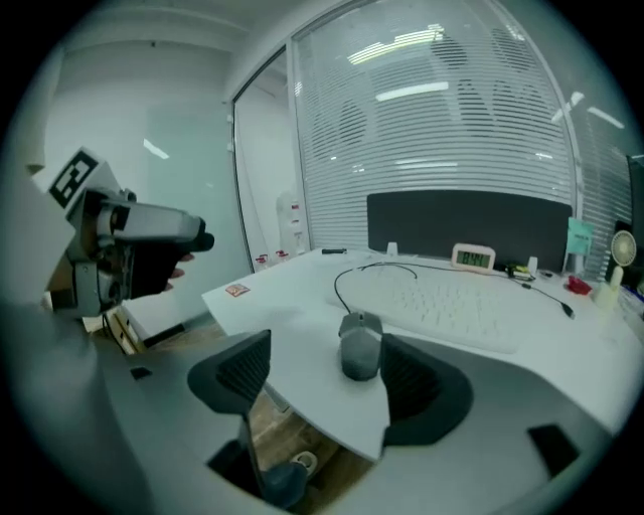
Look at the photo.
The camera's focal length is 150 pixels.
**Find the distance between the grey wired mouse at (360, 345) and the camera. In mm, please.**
167 millimetres.

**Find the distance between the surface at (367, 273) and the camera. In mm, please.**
459 millimetres.

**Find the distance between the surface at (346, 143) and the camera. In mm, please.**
600 millimetres.

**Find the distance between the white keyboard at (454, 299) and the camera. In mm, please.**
248 millimetres.

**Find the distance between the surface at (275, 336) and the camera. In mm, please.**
239 millimetres.

